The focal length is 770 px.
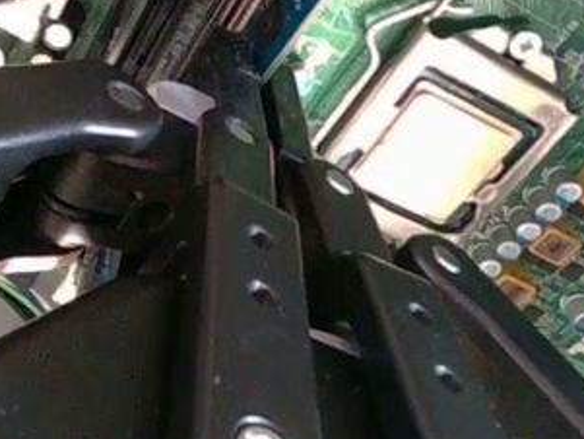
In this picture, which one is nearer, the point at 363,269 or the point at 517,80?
the point at 363,269

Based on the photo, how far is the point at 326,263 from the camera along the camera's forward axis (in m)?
0.113

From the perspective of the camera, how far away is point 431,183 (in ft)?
0.660

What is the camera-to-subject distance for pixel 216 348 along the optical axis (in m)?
0.077

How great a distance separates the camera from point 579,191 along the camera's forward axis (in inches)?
7.99

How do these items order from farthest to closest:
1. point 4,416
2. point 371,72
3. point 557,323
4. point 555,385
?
point 557,323, point 371,72, point 555,385, point 4,416

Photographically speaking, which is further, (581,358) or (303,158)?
(581,358)

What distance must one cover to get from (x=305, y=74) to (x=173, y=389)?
0.122 metres

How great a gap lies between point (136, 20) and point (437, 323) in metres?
0.097

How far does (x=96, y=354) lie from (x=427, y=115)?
0.424 ft

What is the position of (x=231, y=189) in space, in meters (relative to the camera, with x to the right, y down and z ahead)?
(-0.008, -0.004, 0.103)

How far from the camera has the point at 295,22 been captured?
0.158 metres

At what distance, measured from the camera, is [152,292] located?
89 mm

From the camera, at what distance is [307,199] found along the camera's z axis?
0.409ft

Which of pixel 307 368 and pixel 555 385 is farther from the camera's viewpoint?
pixel 555 385

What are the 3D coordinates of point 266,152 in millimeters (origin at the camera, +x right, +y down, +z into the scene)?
(-4, -11, 124)

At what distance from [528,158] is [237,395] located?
14.3cm

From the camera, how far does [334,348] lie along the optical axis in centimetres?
9.8

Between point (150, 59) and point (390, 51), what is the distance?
56 mm

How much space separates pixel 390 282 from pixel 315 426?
1.27 inches

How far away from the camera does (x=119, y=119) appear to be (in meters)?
0.108

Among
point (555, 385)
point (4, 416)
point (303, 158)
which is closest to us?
point (4, 416)

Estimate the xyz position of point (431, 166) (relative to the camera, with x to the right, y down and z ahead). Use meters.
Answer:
(0.034, -0.014, 0.198)
